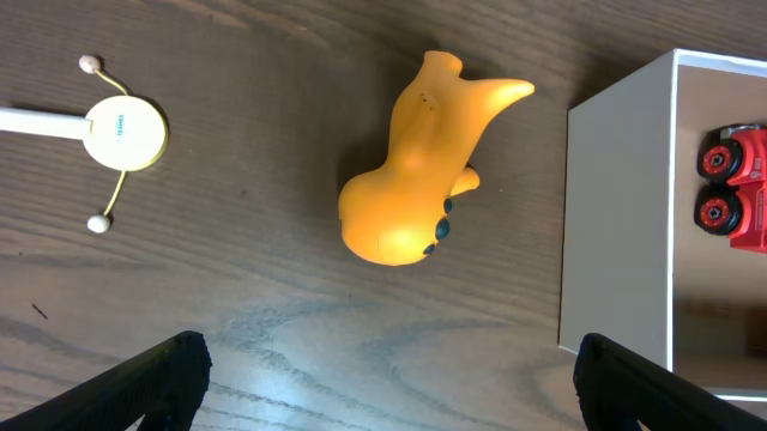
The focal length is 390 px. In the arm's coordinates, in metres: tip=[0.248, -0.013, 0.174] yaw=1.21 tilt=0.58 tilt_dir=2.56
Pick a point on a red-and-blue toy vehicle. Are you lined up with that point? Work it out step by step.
Red-and-blue toy vehicle: at (731, 157)
Where the gripper would land: (348, 290)
Offset right in the image ≈ 0.284 m
Offset up in the image ≈ 0.100 m
Image right, in the arm's axes = (cos(yaw), sin(yaw)) = (cos(1.21), sin(1.21)) = (0.353, 0.936)
Image up, in the arm's axes = (-sin(yaw), cos(yaw)) = (-0.936, 0.353)
Move = offset right × image right + offset up × image up = 0.284 × (0.353, 0.936) + 0.100 × (-0.936, 0.353) = (0.007, 0.301) m
Goal = tip + move = (0.248, -0.013) + (0.007, 0.301) = (0.255, 0.288) m
Distance to move = √(0.007² + 0.301²) = 0.301 m
Lined up (within 0.02 m)? 0.301 ≥ 0.02, so no
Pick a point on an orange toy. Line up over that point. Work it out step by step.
Orange toy: at (396, 204)
Where the gripper would land: (348, 290)
Offset right in the image ≈ 0.024 m
Offset up in the image ≈ 0.054 m
Image right, in the arm's axes = (cos(yaw), sin(yaw)) = (cos(1.21), sin(1.21)) = (0.353, 0.936)
Image up, in the arm's axes = (-sin(yaw), cos(yaw)) = (-0.936, 0.353)
Move = offset right × image right + offset up × image up = 0.024 × (0.353, 0.936) + 0.054 × (-0.936, 0.353) = (-0.042, 0.042) m
Goal = tip + move = (0.248, -0.013) + (-0.042, 0.042) = (0.206, 0.029) m
Distance to move = √((-0.042)² + 0.042²) = 0.059 m
Lined up before the move (within 0.02 m)? 0.059 ≥ 0.02, so no
